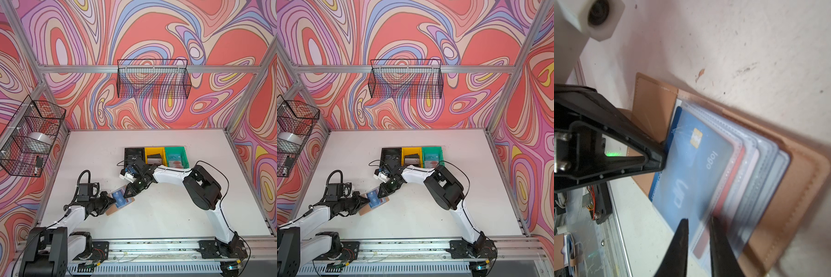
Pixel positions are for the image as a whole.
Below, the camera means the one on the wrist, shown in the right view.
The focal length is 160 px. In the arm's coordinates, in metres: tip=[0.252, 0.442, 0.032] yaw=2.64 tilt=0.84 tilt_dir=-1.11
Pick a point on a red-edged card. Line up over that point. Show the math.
Red-edged card: pixel (722, 198)
Where the gripper would land: (705, 222)
Offset right in the image ~ 0.012 m
Offset up in the image ~ 0.017 m
Image right, in the arm's axes = (cos(yaw), sin(yaw)) = (cos(2.64), sin(2.64)) = (-0.877, 0.481)
Image up, in the arm's axes = (-sin(yaw), cos(yaw)) = (-0.481, -0.877)
Move = offset right * image right + offset up * image up = 0.012 * (-0.877, 0.481) + 0.017 * (-0.481, -0.877) = (-0.019, -0.009) m
Goal = tip + move = (0.252, 0.442) + (-0.019, -0.009) = (0.233, 0.433) m
Distance to move = sqrt((-0.019)**2 + (-0.009)**2) = 0.021 m
Lined up before moving (within 0.02 m)? 0.021 >= 0.02, so no
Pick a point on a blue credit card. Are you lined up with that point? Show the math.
Blue credit card: pixel (692, 167)
Where the gripper would land: (705, 222)
Offset right in the image ~ -0.010 m
Offset up in the image ~ 0.031 m
Image right, in the arm's axes = (cos(yaw), sin(yaw)) = (cos(2.64), sin(2.64)) = (-0.877, 0.481)
Image up, in the arm's axes = (-sin(yaw), cos(yaw)) = (-0.481, -0.877)
Move = offset right * image right + offset up * image up = -0.010 * (-0.877, 0.481) + 0.031 * (-0.481, -0.877) = (-0.006, -0.032) m
Goal = tip + move = (0.252, 0.442) + (-0.006, -0.032) = (0.246, 0.410) m
Distance to move = sqrt((-0.006)**2 + (-0.032)**2) = 0.033 m
Lined up (within 0.02 m)? 0.033 >= 0.02, so no
